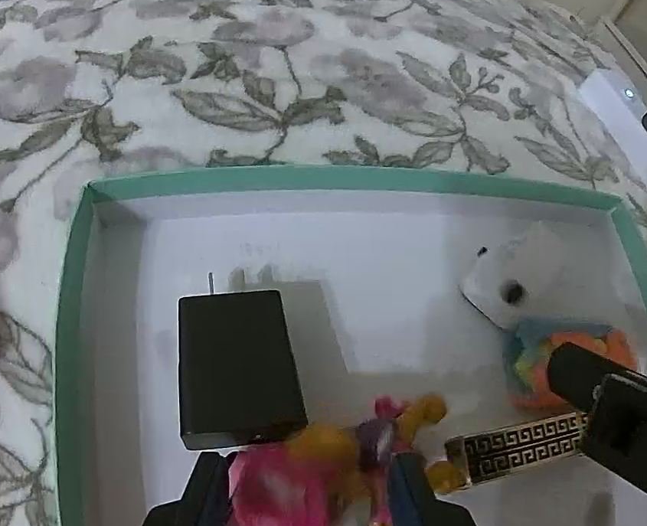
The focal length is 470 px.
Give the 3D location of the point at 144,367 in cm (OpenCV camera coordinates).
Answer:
(-7.0, 3.9, 17.0)

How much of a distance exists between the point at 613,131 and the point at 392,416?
0.336 m

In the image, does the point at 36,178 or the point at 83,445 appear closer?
the point at 83,445

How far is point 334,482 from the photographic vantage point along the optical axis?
120mm

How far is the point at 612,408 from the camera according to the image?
85mm

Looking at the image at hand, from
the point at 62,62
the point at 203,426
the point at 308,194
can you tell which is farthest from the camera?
the point at 62,62

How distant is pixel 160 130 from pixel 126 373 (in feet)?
0.432

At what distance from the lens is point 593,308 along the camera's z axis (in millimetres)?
232

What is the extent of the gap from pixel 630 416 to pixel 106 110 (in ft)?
0.880

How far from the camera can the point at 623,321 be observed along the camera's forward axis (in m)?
0.234

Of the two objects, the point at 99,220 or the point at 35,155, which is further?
the point at 35,155

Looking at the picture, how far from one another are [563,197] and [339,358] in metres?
0.160

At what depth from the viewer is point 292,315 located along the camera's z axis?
0.193m

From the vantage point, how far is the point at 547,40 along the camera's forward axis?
0.395m

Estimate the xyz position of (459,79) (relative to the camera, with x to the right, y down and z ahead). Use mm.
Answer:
(96, -134, 310)

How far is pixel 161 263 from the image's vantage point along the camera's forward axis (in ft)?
0.634

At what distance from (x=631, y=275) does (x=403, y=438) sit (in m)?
0.191

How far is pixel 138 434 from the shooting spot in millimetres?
157

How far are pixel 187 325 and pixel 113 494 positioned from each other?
0.069 meters

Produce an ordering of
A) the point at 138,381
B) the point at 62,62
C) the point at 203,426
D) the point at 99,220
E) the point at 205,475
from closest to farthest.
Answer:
the point at 205,475, the point at 203,426, the point at 138,381, the point at 99,220, the point at 62,62

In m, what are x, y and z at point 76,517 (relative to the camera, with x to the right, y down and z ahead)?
(-0.082, 0.081, 0.122)

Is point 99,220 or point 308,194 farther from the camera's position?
point 308,194

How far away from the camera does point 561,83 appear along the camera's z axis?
353mm
